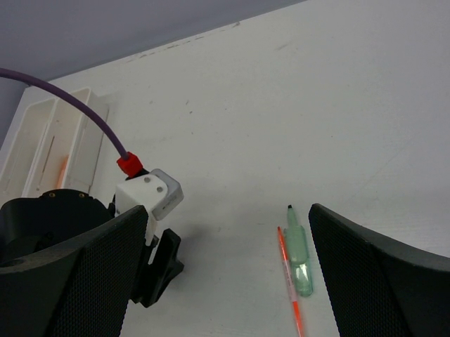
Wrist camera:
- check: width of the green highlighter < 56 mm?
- yes
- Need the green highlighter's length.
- 114 mm
